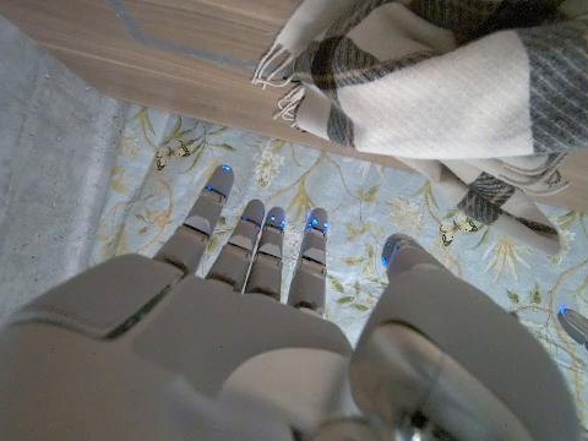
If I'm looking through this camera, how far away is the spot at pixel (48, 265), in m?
0.558 m
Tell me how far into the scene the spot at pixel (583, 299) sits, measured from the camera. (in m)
0.628 m
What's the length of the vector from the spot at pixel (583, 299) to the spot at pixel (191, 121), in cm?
97.0 cm
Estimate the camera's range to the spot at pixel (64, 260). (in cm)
59.8 cm
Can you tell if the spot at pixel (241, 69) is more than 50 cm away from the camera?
nope
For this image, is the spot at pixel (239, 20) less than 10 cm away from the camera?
nope
